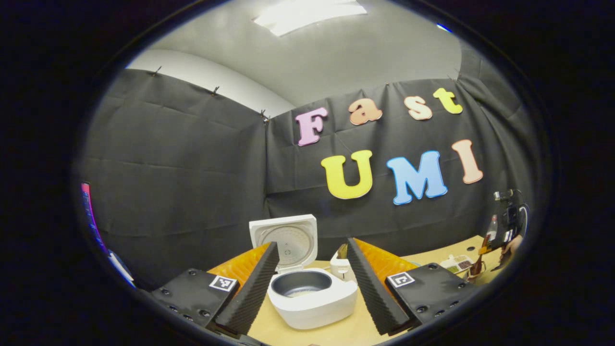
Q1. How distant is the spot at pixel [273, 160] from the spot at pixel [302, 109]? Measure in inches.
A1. about 23.8 inches

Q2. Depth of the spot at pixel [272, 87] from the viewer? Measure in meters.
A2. about 2.518 meters

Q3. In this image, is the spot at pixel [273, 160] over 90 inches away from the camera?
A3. nope

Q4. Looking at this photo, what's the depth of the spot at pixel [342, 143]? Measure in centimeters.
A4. about 103.2 centimeters

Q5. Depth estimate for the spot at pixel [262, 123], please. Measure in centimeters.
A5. about 143.9 centimeters

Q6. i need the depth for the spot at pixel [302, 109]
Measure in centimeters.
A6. about 131.0 centimeters

